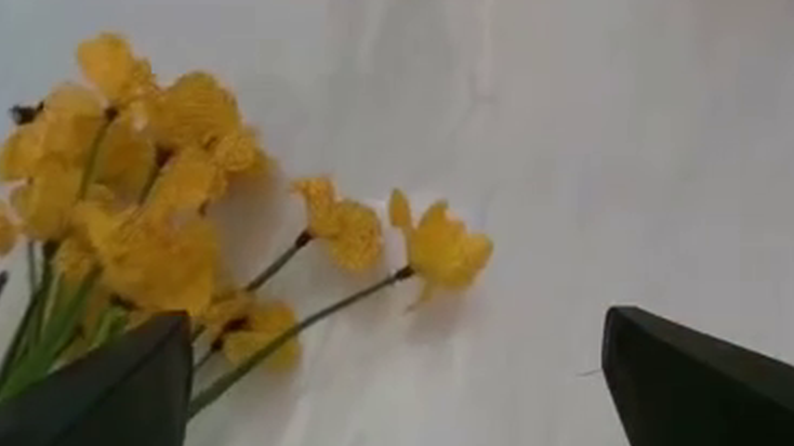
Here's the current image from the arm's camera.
pre-approach gripper alignment for the yellow spray at pixel (141, 211) (inches; count right and up as positive) ... (-2.1, +0.2)
distance camera to the yellow spray at pixel (141, 211) (inches) ... 6.2
